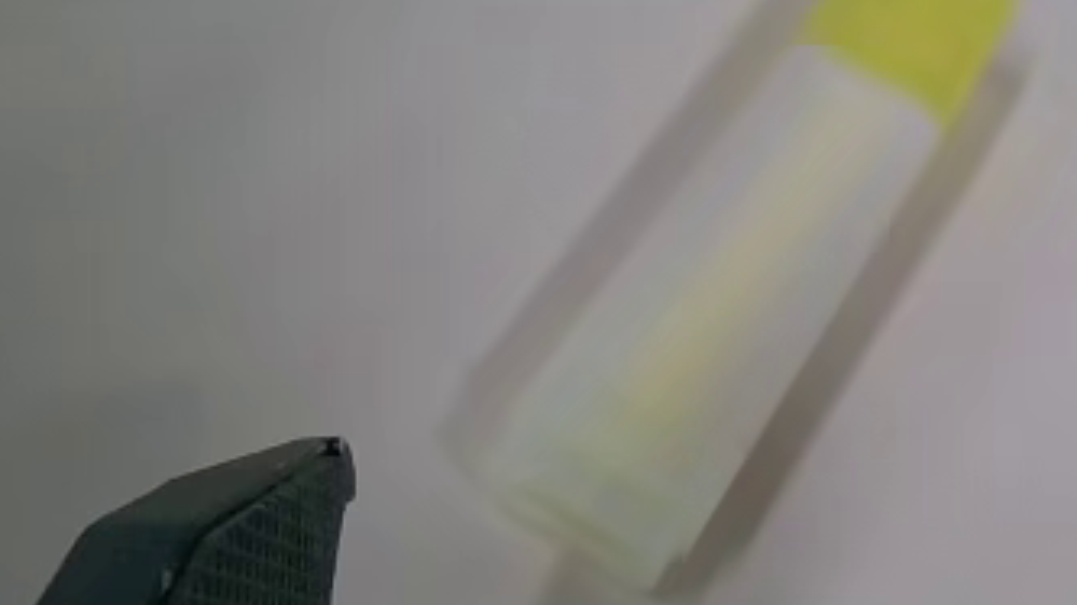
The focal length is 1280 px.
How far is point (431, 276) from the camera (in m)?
0.15
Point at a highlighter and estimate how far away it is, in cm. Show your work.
Position in the image: (742, 270)
Edge pixels: (671, 191), (842, 296)
Size in the image = sqrt((842 - 671)^2 + (296 - 191)^2) = 201 px
Real size: about 2.5 cm
Depth = focal length * real size / size in the image = 1280 * 2.5 / 201 = 15.9 cm
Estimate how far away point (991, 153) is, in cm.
18.4
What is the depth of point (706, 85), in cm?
17.9
